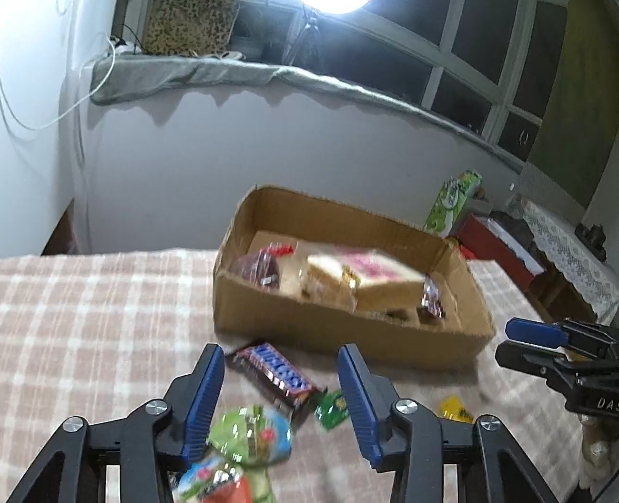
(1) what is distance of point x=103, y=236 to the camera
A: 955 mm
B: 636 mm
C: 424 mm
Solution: B
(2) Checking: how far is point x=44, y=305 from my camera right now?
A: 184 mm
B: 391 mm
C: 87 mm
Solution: A
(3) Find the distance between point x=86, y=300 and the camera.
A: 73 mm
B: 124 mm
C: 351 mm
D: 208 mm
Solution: D
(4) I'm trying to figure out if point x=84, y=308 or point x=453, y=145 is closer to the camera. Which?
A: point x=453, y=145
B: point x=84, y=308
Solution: B
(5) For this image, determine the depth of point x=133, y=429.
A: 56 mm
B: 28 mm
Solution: A
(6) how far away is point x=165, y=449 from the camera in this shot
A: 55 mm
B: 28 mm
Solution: A
